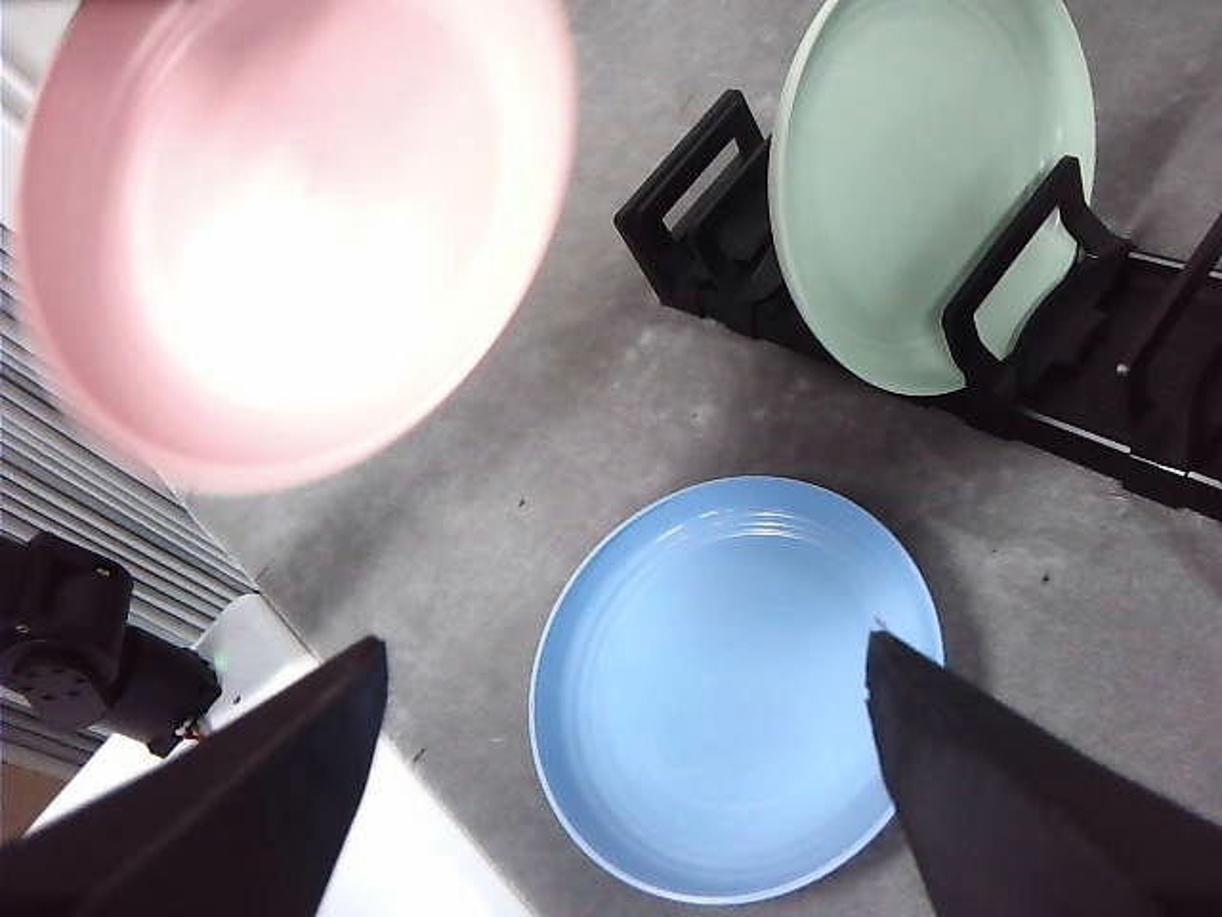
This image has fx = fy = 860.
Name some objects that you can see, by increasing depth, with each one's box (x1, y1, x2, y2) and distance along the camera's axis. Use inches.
1. black dish rack: [615, 90, 1222, 520], 13.4 in
2. light green plate: [769, 0, 1094, 395], 15.6 in
3. blue plate: [529, 478, 943, 904], 15.8 in

